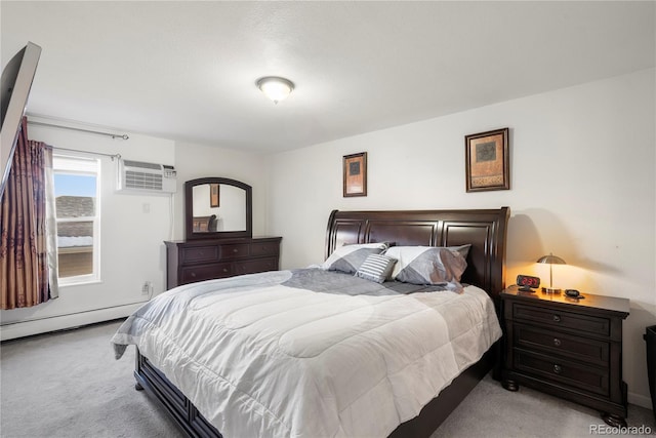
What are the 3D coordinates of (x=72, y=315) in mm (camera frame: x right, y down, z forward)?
(-2924, 1102, 3559)

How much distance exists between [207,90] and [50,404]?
258cm

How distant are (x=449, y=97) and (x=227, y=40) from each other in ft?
6.24

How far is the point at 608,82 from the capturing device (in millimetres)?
2352

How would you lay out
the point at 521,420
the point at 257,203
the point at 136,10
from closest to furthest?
the point at 136,10 → the point at 521,420 → the point at 257,203

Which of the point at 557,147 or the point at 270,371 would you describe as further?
the point at 557,147

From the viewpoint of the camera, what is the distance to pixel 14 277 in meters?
3.12

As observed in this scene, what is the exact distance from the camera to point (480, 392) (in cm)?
233

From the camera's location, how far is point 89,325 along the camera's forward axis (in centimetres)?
368

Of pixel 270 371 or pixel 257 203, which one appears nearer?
pixel 270 371

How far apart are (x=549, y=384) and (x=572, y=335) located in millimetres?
391

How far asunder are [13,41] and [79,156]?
6.53 feet

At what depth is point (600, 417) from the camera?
203 centimetres

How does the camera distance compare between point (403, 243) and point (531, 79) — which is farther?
point (403, 243)

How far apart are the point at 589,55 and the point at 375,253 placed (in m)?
2.12

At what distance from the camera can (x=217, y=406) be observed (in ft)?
4.68

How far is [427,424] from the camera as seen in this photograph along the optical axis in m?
1.70

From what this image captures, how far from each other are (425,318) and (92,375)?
2.69 meters

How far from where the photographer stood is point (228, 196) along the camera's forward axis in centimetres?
488

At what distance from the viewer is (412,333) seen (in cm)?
164

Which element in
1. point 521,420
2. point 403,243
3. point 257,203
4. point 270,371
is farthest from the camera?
point 257,203

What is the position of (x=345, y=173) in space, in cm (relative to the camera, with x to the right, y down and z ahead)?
(24, -60, 413)

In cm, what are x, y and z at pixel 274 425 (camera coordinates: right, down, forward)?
(-21, 79, 120)
